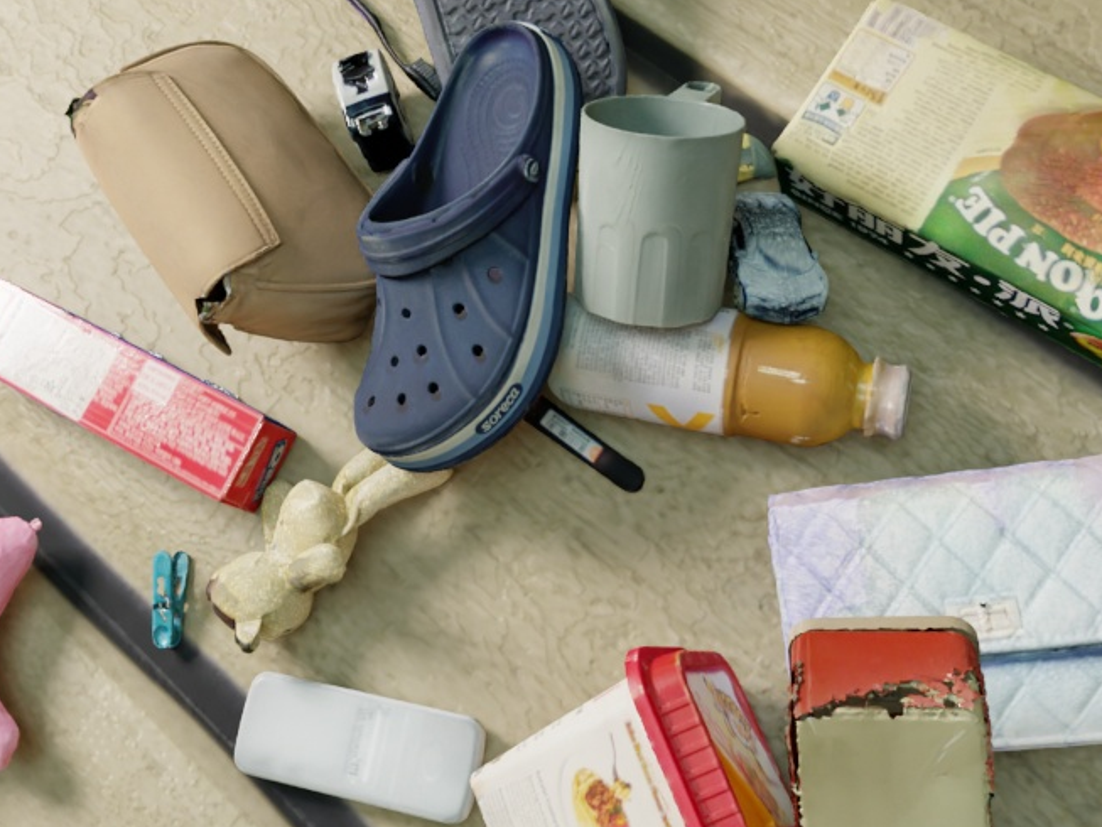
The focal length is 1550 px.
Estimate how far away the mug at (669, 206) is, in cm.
82.4
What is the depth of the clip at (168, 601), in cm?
88.6
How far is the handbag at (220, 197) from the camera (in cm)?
90.0
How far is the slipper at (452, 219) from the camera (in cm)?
82.2
